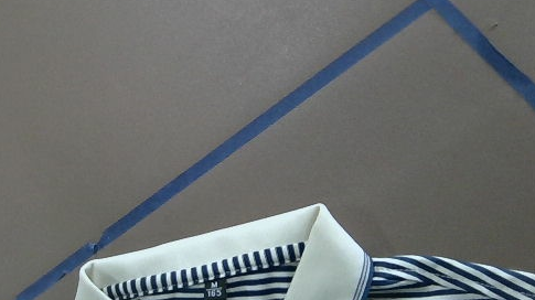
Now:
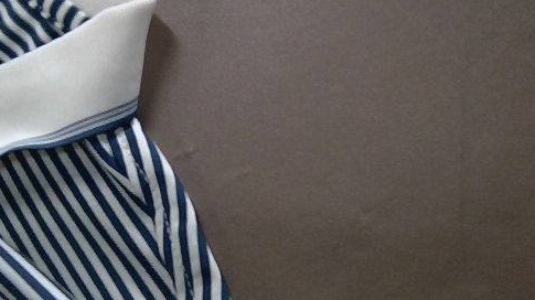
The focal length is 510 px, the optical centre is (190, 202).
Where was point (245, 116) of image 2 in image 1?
out of view
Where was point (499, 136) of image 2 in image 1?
out of view
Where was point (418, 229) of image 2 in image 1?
out of view
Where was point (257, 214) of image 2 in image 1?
out of view
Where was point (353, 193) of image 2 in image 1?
out of view
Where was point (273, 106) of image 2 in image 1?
out of view
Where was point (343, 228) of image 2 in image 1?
out of view
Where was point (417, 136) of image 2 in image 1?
out of view
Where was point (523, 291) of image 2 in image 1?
out of view
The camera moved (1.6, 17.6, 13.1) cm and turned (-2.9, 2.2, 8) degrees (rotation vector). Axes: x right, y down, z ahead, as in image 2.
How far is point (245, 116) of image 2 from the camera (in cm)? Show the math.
Same point in image 1: out of view, so can't triangulate
Depth: about 16.7 cm
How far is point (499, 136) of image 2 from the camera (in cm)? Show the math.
Same point in image 1: out of view, so can't triangulate
Depth: about 14.3 cm
